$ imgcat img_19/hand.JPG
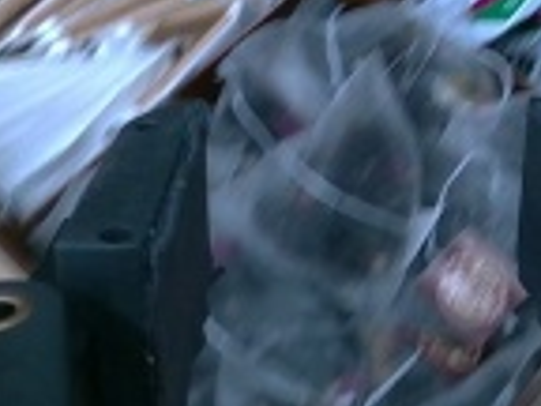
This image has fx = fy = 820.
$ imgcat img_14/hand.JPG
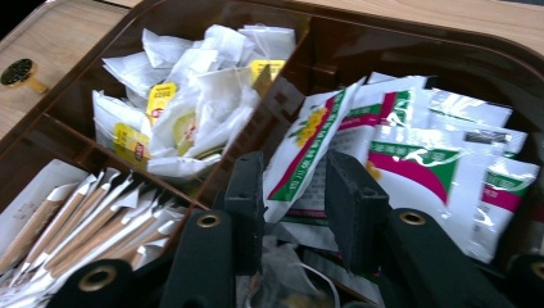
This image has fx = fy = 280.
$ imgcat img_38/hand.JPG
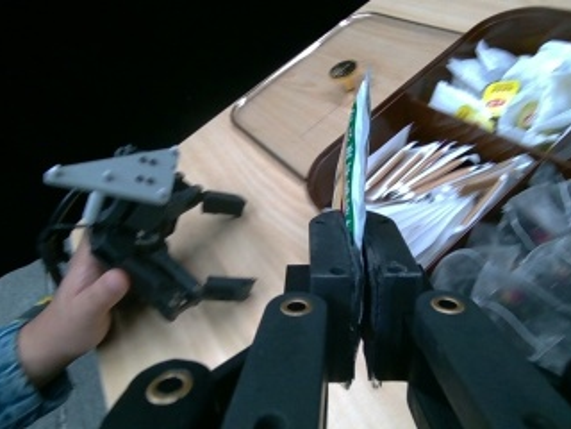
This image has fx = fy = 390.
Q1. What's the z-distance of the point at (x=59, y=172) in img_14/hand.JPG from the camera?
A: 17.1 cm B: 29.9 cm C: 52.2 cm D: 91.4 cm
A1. A

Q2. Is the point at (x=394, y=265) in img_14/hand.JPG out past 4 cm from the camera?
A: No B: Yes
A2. B

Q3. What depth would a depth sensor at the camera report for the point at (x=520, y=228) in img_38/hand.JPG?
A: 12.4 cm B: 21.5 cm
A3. B

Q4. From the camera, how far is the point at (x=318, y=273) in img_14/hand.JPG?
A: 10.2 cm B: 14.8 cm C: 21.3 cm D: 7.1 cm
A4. A

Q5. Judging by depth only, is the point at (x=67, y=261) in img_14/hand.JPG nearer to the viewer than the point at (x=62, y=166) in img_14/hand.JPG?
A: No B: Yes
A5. B

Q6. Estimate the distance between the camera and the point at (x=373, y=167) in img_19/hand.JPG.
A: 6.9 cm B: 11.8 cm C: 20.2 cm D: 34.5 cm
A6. C

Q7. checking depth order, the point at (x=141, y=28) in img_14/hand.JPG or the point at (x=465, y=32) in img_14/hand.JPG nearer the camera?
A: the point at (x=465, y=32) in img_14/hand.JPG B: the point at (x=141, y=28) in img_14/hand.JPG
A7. A

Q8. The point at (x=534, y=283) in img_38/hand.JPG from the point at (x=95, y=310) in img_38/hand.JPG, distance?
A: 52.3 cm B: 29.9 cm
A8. B

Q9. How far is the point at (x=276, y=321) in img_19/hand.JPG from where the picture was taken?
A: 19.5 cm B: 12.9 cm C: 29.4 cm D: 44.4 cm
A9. A

